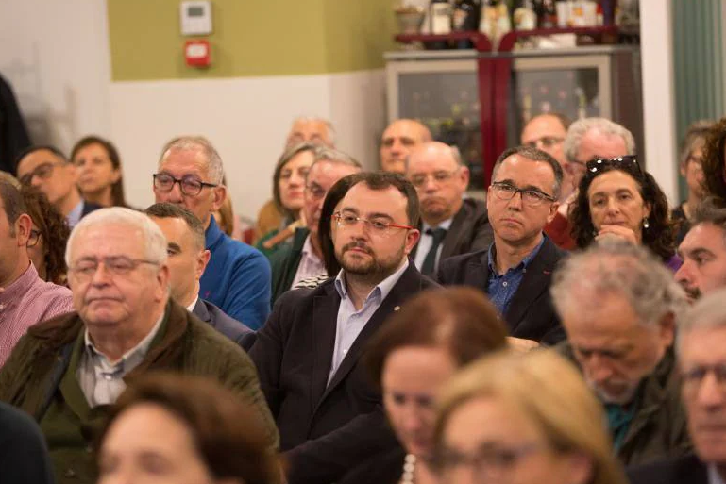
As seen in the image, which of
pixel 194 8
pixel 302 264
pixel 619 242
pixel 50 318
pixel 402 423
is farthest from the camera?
pixel 194 8

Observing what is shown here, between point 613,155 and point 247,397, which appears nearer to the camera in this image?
point 247,397

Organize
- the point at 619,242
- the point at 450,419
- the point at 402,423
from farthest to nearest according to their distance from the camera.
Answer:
the point at 619,242 > the point at 402,423 > the point at 450,419

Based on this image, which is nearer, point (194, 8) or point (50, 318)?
point (50, 318)

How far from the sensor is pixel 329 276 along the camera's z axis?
7.08 metres

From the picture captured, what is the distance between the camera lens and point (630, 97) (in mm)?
12518

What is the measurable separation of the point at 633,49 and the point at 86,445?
25.3ft

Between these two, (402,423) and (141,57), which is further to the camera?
(141,57)

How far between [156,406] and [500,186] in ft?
12.4

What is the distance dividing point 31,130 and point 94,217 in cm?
787

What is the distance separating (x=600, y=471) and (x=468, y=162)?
32.3 feet

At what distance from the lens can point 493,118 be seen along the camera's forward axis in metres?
12.6

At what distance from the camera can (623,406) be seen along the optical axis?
4483mm

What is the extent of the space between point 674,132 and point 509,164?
13.9 feet

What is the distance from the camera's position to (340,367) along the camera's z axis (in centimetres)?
590

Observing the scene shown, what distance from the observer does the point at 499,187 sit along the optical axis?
6.97 m

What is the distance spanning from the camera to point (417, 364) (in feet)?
12.5

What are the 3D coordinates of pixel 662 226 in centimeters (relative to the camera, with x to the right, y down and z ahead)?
(94, -5, 719)

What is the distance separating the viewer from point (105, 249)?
16.7ft

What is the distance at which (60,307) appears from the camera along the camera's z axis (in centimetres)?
643

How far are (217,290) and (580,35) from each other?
5405mm

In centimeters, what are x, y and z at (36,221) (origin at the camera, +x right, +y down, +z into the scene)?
(-105, -7, 734)

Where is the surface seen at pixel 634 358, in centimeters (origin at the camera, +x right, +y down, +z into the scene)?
(52, 22, 440)
